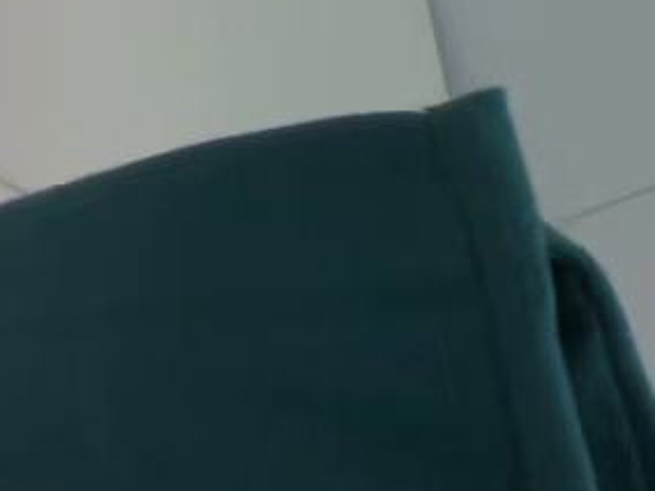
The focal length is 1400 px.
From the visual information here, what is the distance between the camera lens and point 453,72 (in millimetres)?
1080

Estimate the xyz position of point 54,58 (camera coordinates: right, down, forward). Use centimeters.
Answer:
(-10.7, -7.3, 55.6)

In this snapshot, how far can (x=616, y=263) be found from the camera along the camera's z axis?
0.967 meters

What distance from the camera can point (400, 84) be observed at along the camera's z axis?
971 millimetres

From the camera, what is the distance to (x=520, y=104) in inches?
41.04

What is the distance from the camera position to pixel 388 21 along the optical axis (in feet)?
3.272

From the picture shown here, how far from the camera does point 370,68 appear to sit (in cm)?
92.1

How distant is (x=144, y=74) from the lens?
2.034ft

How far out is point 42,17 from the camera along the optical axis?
55.6cm

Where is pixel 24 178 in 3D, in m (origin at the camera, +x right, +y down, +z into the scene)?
(-0.108, -0.024, 0.510)

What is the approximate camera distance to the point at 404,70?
0.993 metres

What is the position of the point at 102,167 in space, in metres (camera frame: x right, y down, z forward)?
(-0.089, -0.031, 0.562)
